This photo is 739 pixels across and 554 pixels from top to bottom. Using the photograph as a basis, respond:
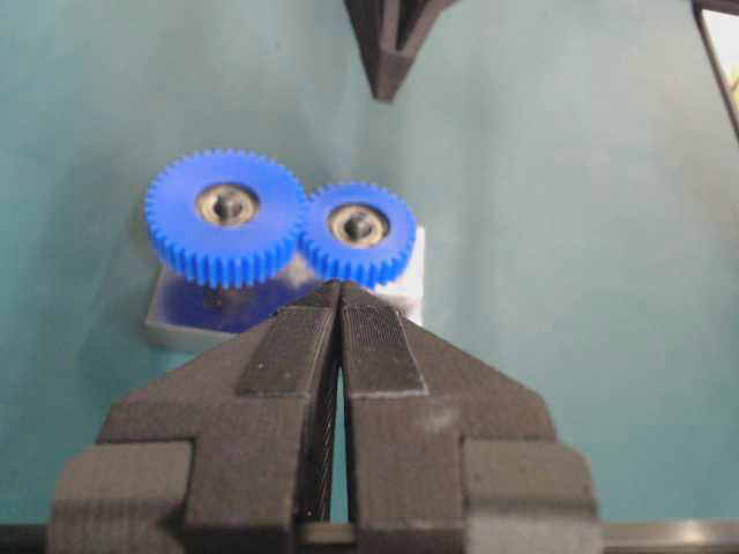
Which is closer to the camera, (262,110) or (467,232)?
(467,232)

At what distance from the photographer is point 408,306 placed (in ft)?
1.320

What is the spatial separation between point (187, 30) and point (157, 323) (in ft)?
0.918

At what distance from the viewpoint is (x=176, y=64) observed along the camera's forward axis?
20.89 inches

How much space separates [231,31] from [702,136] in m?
0.368

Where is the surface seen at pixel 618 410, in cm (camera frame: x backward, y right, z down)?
(-40.1, 14.3, 7.5)

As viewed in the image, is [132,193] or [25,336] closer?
[25,336]

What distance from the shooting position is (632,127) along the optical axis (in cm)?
55.3

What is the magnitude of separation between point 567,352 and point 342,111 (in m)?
0.231

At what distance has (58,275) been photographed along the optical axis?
0.409 m

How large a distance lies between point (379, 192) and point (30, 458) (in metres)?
0.216

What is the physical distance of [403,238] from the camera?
0.369 metres

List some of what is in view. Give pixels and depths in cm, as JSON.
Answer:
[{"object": "shaft", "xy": [358, 225], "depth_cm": 37.1}]

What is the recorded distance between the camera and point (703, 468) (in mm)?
386

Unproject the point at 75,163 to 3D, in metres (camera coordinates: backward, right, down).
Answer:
(-0.461, -0.177, -0.069)

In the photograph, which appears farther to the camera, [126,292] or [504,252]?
[504,252]

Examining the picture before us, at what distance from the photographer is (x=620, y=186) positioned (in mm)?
512

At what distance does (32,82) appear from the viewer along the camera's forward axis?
1.642 ft
